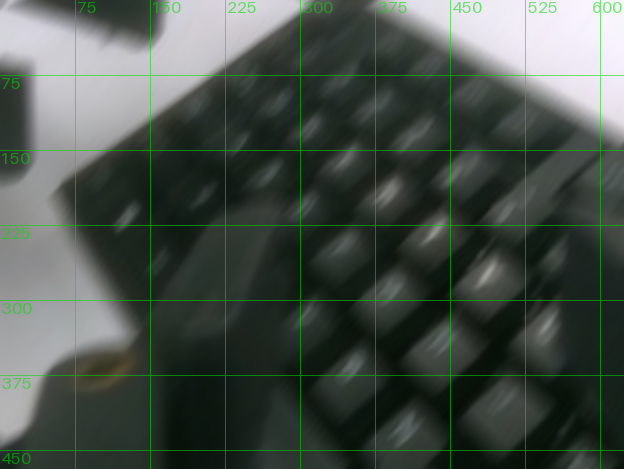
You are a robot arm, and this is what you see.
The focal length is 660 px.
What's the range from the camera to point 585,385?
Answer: 9.1 centimeters.
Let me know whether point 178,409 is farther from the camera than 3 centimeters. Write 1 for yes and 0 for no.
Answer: 1
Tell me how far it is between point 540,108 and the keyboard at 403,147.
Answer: 3.9 centimeters.
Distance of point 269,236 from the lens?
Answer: 9.2 centimeters.
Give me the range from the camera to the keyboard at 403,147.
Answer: 18.2 centimeters.
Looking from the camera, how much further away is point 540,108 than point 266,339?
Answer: 8.8 centimeters.
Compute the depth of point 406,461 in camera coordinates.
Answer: 13.4 centimeters.
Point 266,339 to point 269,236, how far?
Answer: 1.4 centimeters.
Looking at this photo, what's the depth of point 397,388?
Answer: 14.5 centimeters.
